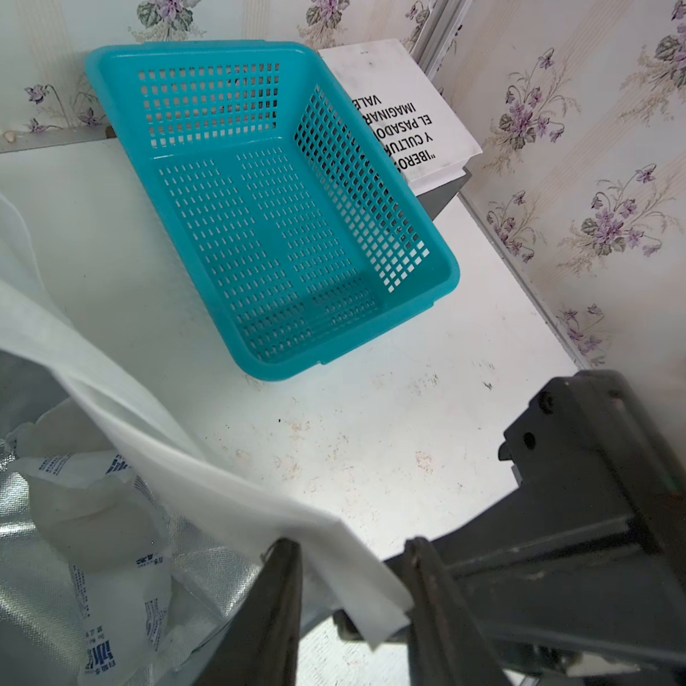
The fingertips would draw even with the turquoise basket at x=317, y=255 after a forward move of 41.6 cm.
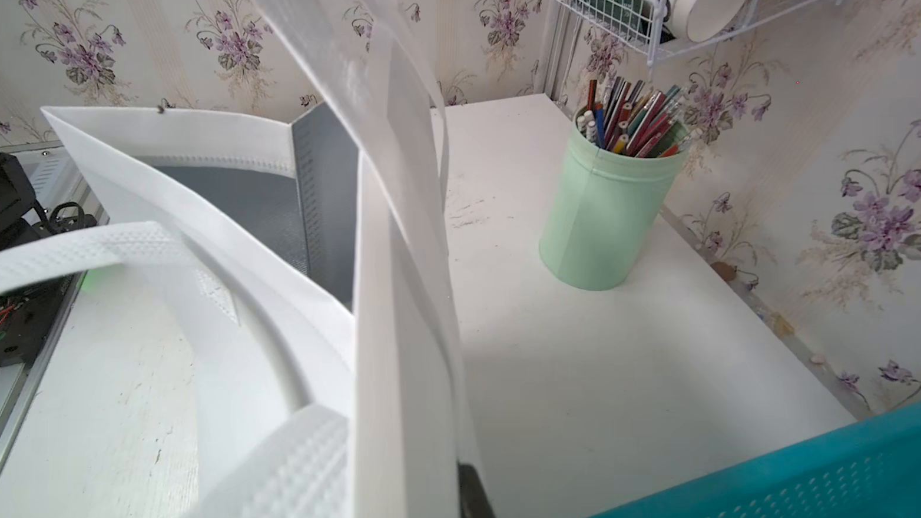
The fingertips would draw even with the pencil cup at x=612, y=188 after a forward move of 27.9 cm.
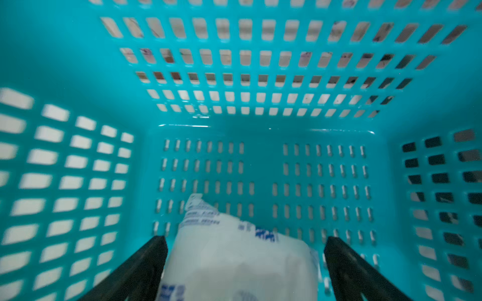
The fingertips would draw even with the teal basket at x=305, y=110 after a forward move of 6.4 cm.
